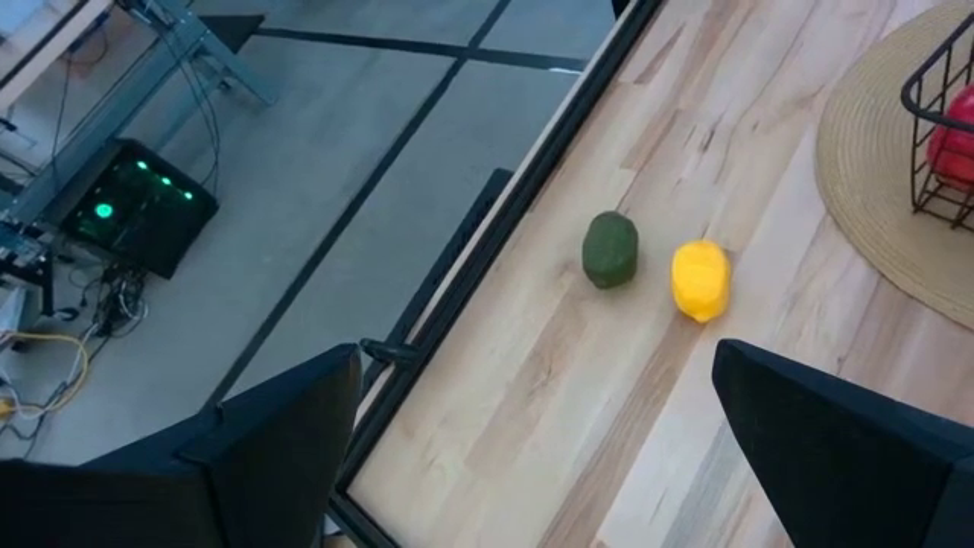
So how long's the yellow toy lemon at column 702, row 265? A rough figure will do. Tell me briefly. It comes to about 7cm.
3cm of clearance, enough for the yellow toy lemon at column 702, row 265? No
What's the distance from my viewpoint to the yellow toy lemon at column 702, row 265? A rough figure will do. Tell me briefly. 40cm or so.
